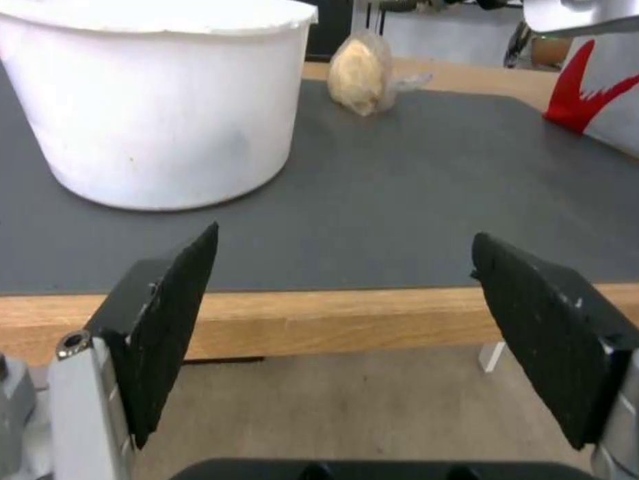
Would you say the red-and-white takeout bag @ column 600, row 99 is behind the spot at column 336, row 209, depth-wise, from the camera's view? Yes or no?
Yes

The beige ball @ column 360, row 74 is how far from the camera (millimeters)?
412 millimeters

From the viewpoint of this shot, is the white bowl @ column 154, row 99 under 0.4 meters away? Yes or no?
Yes

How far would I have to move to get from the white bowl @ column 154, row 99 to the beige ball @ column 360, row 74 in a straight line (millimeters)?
285 millimeters

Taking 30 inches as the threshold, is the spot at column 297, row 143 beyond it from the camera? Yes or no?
No

